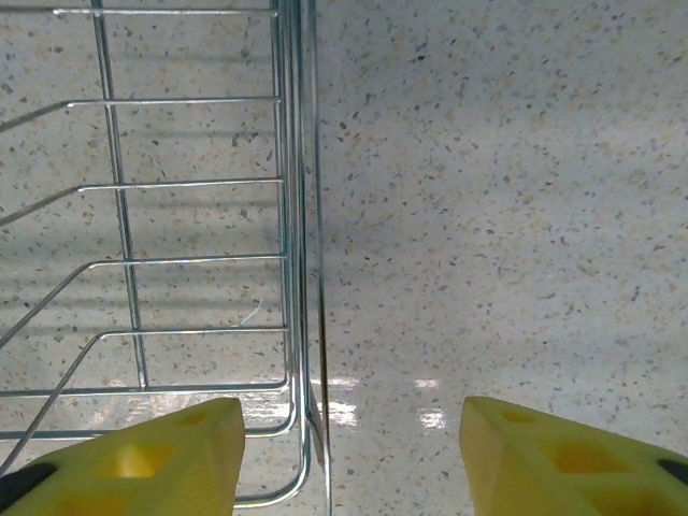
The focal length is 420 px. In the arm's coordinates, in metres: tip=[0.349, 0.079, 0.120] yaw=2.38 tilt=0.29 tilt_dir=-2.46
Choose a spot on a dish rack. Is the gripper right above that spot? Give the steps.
Dish rack: pixel (295, 260)
Going straight down, the gripper lands at: (341, 296)
Offset right in the image ~ -0.021 m
Offset up in the image ~ 0.017 m
Image right, in the arm's axes = (cos(yaw), sin(yaw)) = (cos(2.38), sin(2.38)) = (-0.724, 0.690)
Image up, in the arm's axes = (-sin(yaw), cos(yaw)) = (-0.690, -0.724)
Move = offset right * image right + offset up * image up = -0.021 * (-0.724, 0.690) + 0.017 * (-0.690, -0.724) = (0.003, -0.027) m
New position = tip + move = (0.349, 0.079) + (0.003, -0.027) = (0.352, 0.052) m
Distance to move = sqrt(0.003**2 + (-0.027)**2) = 0.027 m
Lined up (within 0.02 m)? 0.027 >= 0.02, so no
